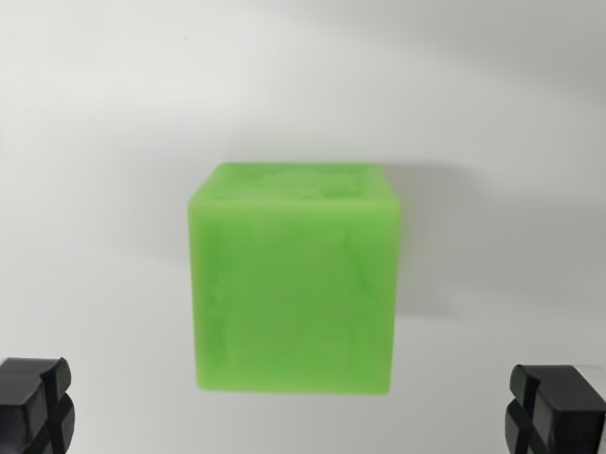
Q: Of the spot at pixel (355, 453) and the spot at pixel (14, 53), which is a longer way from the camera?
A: the spot at pixel (355, 453)
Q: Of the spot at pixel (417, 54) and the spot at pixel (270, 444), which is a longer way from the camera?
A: the spot at pixel (270, 444)
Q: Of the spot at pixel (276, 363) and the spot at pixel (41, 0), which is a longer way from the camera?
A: the spot at pixel (41, 0)
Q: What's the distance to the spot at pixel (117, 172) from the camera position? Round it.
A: about 7 inches
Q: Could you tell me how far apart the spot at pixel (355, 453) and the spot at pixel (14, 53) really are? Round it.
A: about 7 inches
